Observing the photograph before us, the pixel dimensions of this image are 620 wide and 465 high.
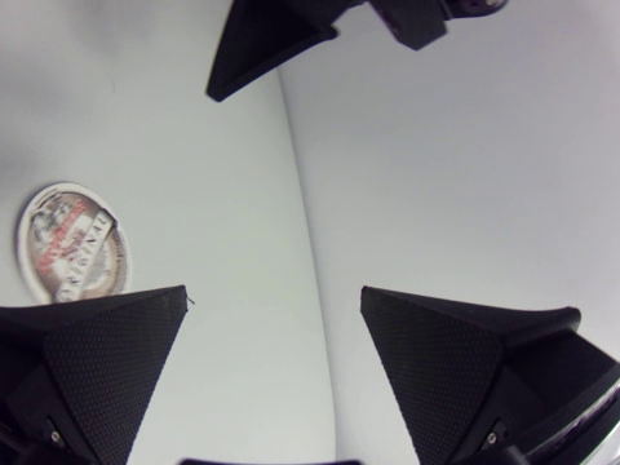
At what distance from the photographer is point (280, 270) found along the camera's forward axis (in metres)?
0.530

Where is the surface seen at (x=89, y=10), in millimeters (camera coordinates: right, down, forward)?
(-214, -222, 166)

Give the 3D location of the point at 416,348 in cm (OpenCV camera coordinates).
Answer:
(3.3, 3.5, 8.0)

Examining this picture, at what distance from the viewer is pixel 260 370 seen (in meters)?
0.389

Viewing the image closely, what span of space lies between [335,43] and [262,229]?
0.595m

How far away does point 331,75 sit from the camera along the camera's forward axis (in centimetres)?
71.6

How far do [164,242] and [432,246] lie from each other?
1.881 ft

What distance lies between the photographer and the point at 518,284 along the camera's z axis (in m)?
0.570

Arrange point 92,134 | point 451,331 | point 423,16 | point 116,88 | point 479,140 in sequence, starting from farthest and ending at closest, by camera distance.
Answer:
1. point 479,140
2. point 116,88
3. point 92,134
4. point 423,16
5. point 451,331

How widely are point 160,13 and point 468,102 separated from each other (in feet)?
2.237

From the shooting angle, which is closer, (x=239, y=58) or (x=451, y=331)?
(x=451, y=331)

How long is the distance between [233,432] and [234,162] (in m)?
0.384

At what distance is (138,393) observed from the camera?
7.1 cm

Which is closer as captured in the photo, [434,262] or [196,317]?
[196,317]

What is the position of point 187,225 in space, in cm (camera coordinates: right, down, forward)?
(-13.3, -0.7, 30.2)

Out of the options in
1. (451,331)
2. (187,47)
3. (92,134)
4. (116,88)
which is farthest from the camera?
(187,47)

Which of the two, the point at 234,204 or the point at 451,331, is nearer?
the point at 451,331

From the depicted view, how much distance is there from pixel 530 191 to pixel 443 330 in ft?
2.332

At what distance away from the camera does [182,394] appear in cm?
23.6

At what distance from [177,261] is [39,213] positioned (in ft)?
0.504

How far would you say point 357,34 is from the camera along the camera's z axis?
68.9 centimetres

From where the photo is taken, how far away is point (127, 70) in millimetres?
227

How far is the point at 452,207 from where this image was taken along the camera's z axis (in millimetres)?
629
